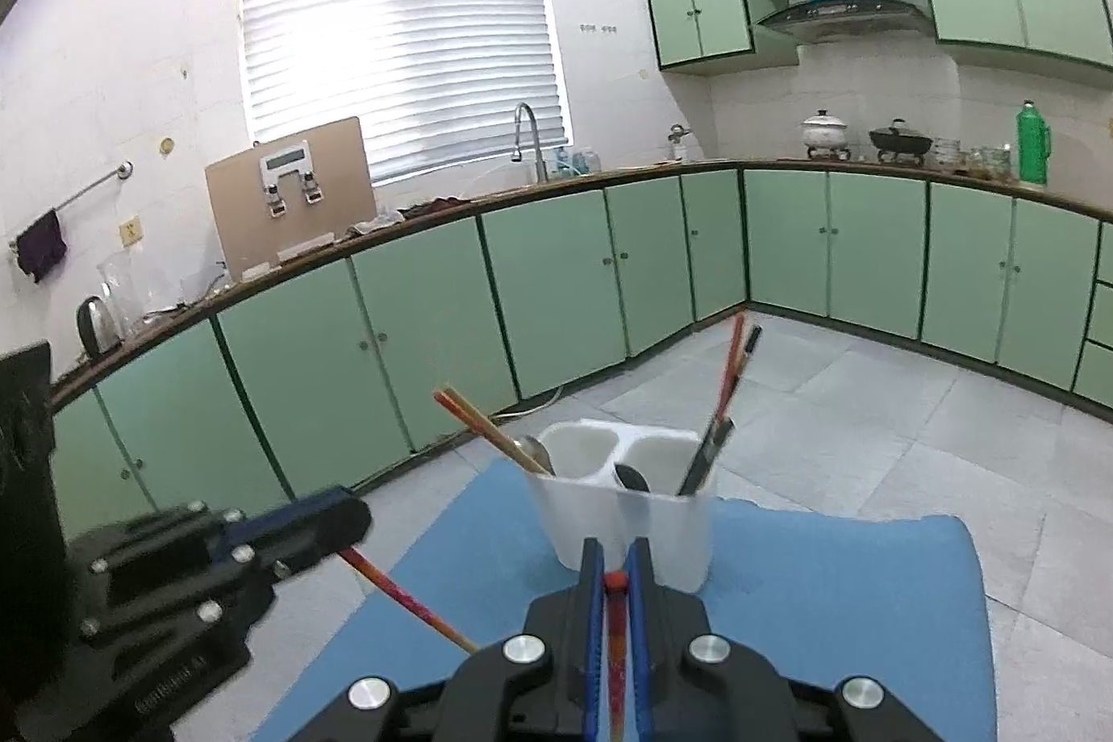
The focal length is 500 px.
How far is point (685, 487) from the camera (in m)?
0.34
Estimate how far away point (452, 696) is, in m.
0.07
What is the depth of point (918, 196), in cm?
150.3
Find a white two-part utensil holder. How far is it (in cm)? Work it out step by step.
Location: (582, 501)
Endpoints: (532, 494), (710, 513)
Apparent size = sqrt((710 - 532)^2 + (513 - 494)^2) = 179 px
Actual size ≈ 14.2 cm
Distance from the camera = focal length * actual size / apparent size = 500 * 14.2 / 179 = 39.7 cm
